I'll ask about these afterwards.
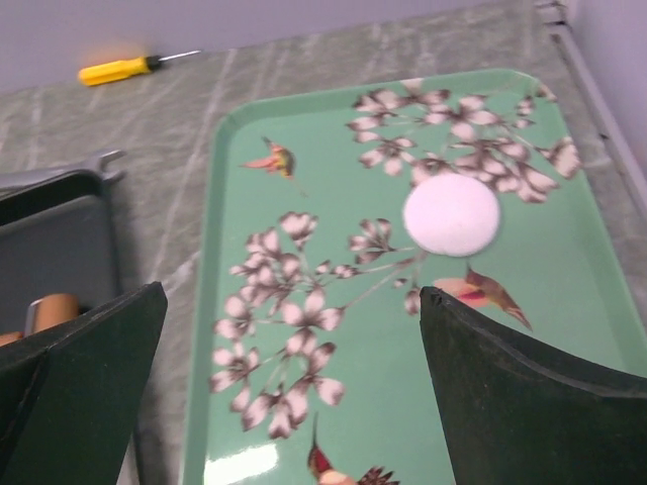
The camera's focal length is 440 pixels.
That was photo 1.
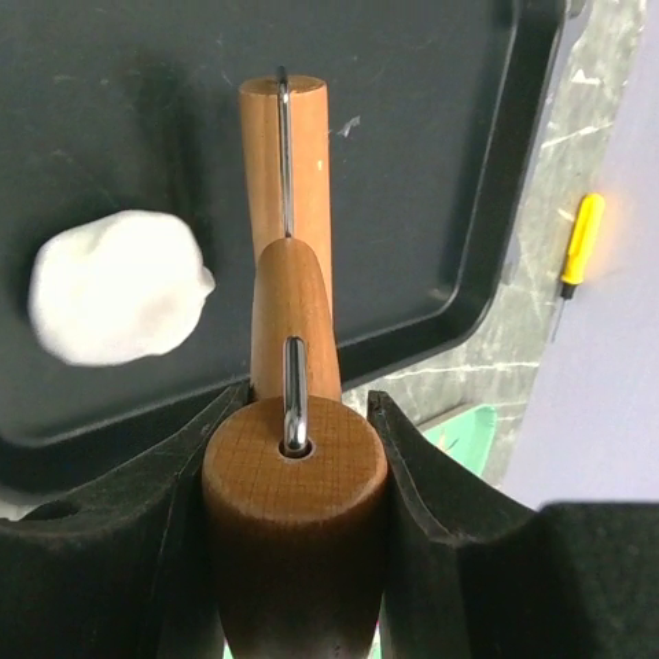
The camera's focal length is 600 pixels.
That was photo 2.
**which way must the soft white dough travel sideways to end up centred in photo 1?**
left

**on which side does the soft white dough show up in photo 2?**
left

